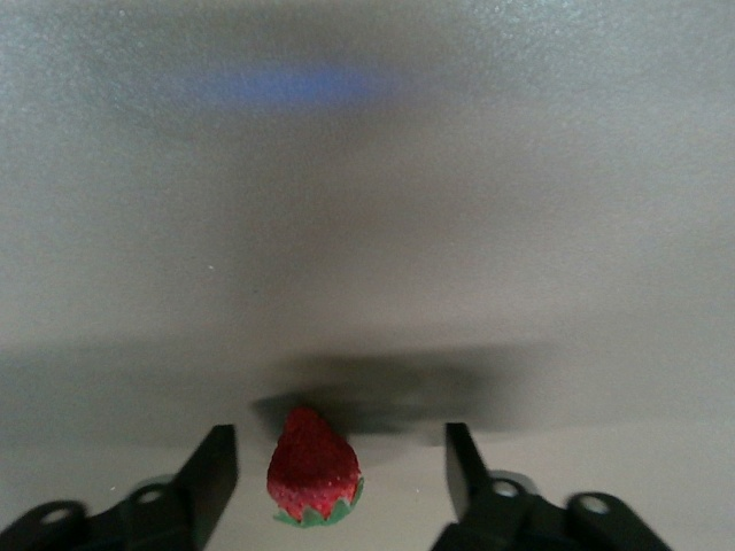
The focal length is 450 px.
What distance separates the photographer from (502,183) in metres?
0.117

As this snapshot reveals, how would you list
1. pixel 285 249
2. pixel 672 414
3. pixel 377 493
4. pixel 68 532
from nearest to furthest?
pixel 68 532, pixel 285 249, pixel 672 414, pixel 377 493

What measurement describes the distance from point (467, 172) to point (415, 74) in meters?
0.028

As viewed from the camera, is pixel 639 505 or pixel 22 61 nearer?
pixel 22 61

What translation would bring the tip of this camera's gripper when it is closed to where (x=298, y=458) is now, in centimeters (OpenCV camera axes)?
(-1.3, -0.1, -2.0)

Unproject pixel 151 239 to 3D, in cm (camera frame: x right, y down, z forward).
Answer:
(-6.3, -1.1, 12.8)

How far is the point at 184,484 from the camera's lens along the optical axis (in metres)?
0.117

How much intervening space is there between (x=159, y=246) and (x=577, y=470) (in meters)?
0.170

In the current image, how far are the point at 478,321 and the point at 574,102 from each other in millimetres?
67

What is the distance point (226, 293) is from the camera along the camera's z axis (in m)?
0.136

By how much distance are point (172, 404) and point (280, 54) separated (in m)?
0.124

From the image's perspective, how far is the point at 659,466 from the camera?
0.557 feet

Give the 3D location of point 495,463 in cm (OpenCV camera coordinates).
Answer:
(4.8, 7.2, 17.1)

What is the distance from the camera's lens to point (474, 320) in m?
0.139

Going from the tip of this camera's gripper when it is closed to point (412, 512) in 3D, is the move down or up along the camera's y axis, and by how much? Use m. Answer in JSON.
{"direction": "down", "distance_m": 0.040}

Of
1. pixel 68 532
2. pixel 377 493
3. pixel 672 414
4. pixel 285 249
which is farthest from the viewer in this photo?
pixel 377 493

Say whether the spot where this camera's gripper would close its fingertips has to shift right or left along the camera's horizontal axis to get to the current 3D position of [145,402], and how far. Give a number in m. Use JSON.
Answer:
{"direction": "left", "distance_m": 0.070}

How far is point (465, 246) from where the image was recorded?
4.97 inches

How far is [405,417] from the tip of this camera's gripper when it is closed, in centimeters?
2.6

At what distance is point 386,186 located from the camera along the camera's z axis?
119 millimetres

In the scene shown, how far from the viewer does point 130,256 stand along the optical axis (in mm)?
130

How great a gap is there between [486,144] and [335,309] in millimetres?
64

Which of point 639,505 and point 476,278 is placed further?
point 639,505

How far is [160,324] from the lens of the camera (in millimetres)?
142

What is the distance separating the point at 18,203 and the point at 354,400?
0.384ft

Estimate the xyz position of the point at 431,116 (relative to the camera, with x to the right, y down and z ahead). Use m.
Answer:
(0.015, -0.040, 0.110)

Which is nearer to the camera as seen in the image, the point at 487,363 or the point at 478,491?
the point at 478,491
